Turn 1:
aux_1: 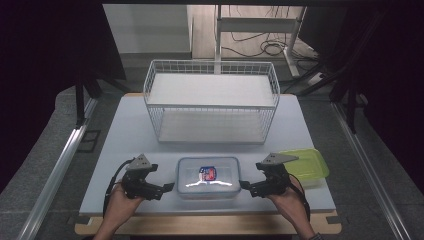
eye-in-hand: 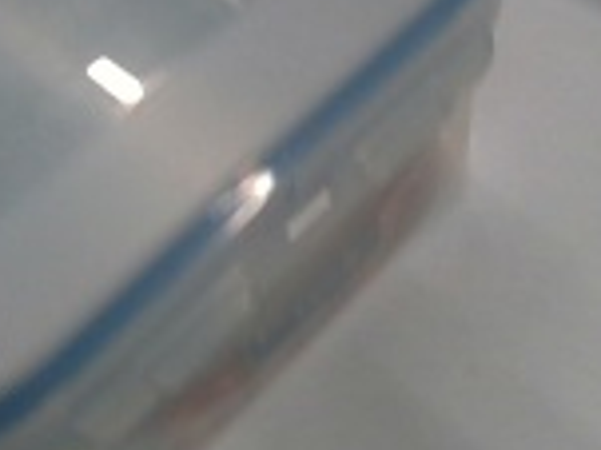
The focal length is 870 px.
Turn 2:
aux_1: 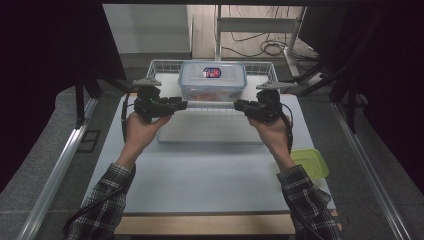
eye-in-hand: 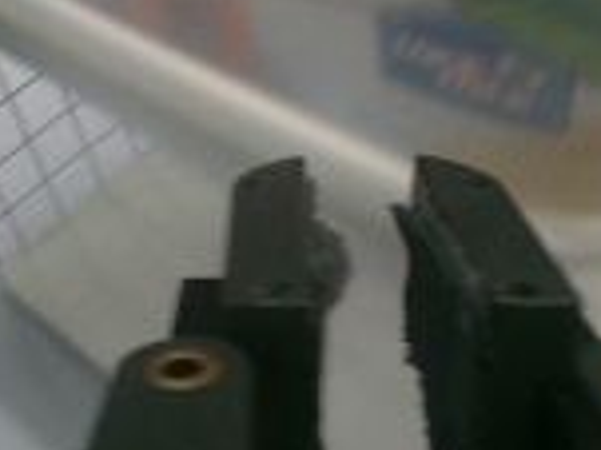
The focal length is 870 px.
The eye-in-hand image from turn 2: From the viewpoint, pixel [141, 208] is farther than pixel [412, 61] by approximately 300 millimeters.
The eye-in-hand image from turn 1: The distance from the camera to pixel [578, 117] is 198 millimeters.
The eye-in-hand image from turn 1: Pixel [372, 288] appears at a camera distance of 184 millimeters.
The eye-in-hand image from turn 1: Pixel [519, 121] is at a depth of 200 millimeters.
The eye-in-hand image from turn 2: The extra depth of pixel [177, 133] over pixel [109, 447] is 112 millimeters.
